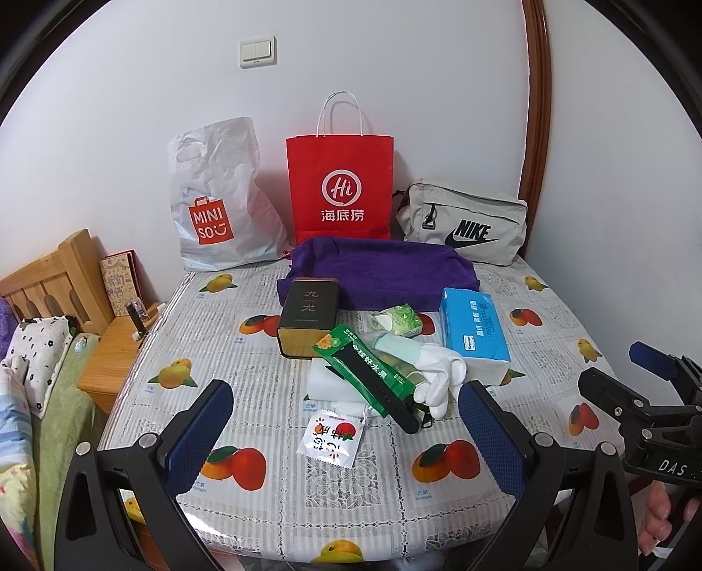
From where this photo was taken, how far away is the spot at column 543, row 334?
The camera is 41.1 cm from the spot at column 543, row 334.
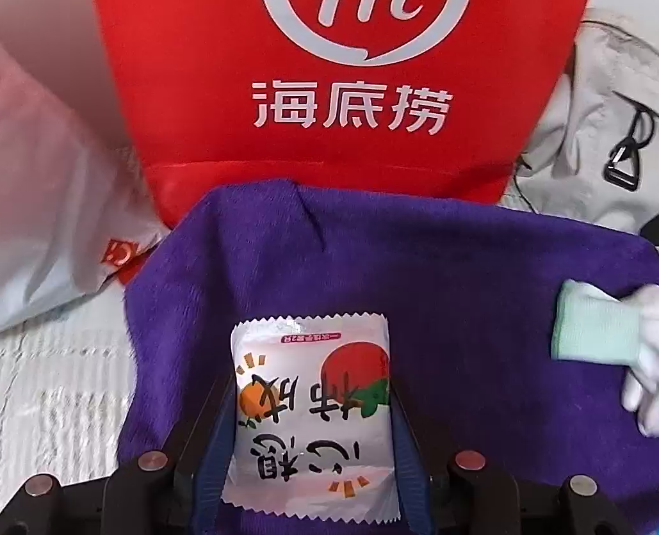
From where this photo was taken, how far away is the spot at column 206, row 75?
The camera is 15.4 cm from the spot at column 206, row 75.
